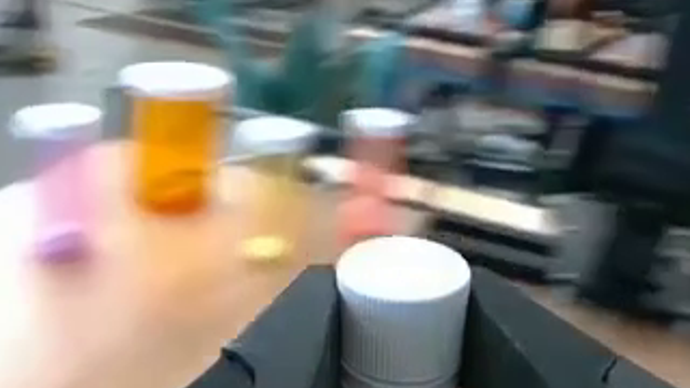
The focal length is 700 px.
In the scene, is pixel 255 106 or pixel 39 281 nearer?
pixel 39 281

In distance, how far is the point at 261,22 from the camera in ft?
18.086

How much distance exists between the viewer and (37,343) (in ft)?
0.791

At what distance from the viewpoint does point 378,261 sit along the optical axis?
0.094m

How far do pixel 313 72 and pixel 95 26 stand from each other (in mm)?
4801

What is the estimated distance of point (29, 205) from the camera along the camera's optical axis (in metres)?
0.335

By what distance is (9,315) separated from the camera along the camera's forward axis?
25.3cm

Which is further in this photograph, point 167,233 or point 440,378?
point 167,233

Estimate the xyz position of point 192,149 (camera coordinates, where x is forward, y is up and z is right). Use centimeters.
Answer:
(34.3, 2.2, -7.5)

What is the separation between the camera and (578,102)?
158.1cm

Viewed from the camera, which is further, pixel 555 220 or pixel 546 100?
pixel 546 100

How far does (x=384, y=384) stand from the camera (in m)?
0.091

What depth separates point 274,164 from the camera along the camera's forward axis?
30.0cm

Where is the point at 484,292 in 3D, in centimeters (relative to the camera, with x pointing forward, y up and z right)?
(9.6, -1.3, 1.9)

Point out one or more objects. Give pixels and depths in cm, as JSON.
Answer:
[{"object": "white-capped labelled vial", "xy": [397, 369], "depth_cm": 9.0}]

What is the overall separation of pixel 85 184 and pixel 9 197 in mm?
75

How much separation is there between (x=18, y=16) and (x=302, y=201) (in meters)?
4.469

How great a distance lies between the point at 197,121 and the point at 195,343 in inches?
4.84
